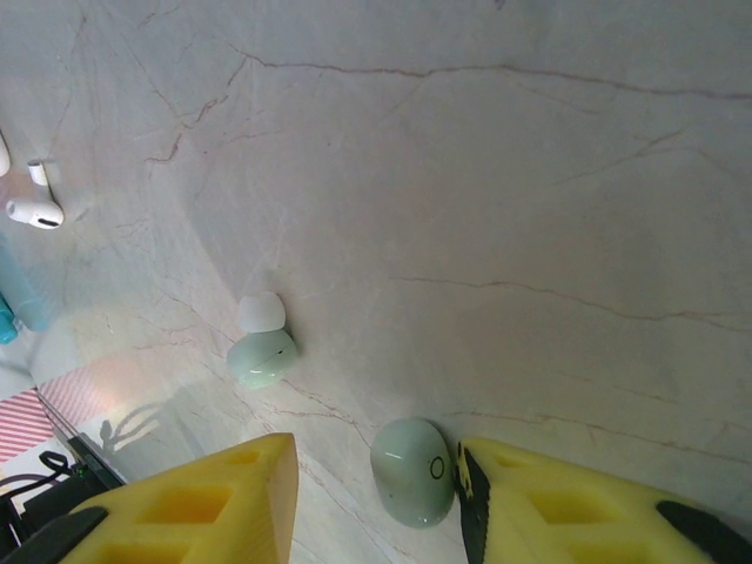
Input: Check the distance from my fingertips to the white stemmed earbud at (33,207). (in cm) Answer in JSON.
Output: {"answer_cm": 22.0}
Input: Left/right offset of the mint green earbud at (413,472) with respect to the end effector in cm? Answer in JSON. Count right as positive.
Output: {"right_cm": 0.7}
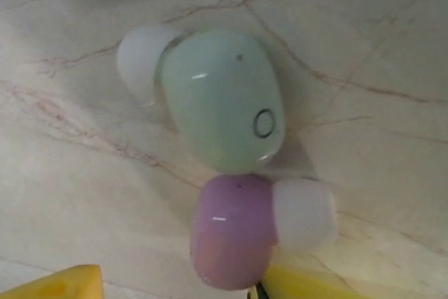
Input: Check the distance from my fingertips to the purple earbud at (231,234). (in cm) Answer in JSON.
Output: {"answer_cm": 2.7}
